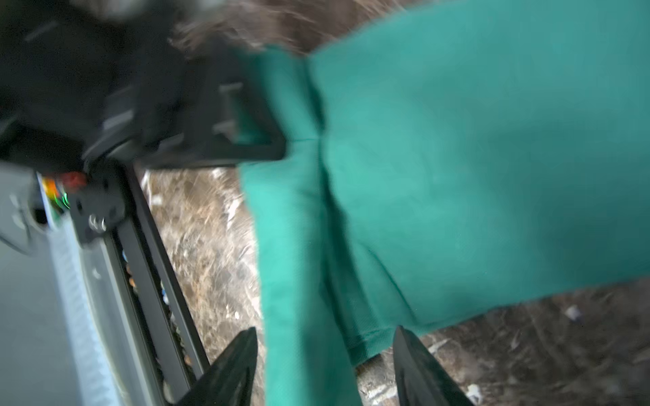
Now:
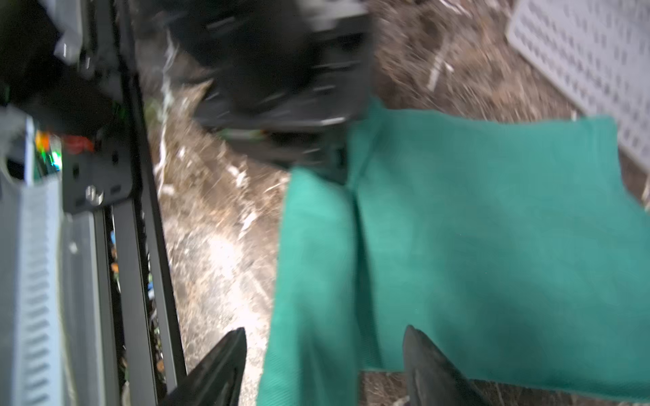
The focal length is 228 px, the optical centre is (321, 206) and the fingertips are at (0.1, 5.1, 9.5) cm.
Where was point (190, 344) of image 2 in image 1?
[206, 337]
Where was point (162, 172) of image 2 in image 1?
[148, 184]
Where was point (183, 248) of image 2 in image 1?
[182, 251]
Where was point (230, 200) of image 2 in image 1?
[211, 194]
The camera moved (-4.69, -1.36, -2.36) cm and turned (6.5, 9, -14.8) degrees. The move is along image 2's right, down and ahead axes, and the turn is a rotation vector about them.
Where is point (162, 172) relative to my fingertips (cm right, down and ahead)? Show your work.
Match in image 1: (148, 184)
Lens distortion: small
With the camera's turn undone = (148, 184) rotated by (-6.5, -9, 14.8) degrees = (98, 154)
Parallax in x = 98 - 162 = -64 px
Pixels from centre = 98 - 321 = -223 px
Depth = (focal length * move right - pixels from centre * move ahead) / parallax = (228 * (-4.69) - (-223) * (-2.36)) / (-64) = (-1069.32 - 526.28) / (-64) = -1595.6 / (-64) = 24.9 cm
Right of the camera ~ -17.3 cm
Down from the camera ~ -3.5 cm
From the fingertips = (right, down, depth) - fingertips = (-17.3, -3.5, 24.9) - (0.1, 5.1, 9.5) = (-17.4, -8.6, 15.4) cm
Between the fingers? no
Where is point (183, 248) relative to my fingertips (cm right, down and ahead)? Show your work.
Match in image 1: (182, 251)
Lens distortion: small
With the camera's turn undone = (182, 251) rotated by (-6.5, -9, 14.8) degrees = (112, 238)
Parallax in x = 112 - 183 = -71 px
Pixels from centre = 112 - 321 = -209 px
Depth = (focal length * move right - pixels from centre * move ahead) / parallax = (228 * (-4.69) - (-209) * (-2.36)) / (-71) = (-1069.32 - 493.24) / (-71) = -1562.56 / (-71) = 22.0 cm
Right of the camera ~ -13.3 cm
Down from the camera ~ 3.8 cm
From the fingertips = (right, down, depth) - fingertips = (-13.3, 3.8, 22.0) - (0.1, 5.1, 9.5) = (-13.4, -1.3, 12.5) cm
Between the fingers? no
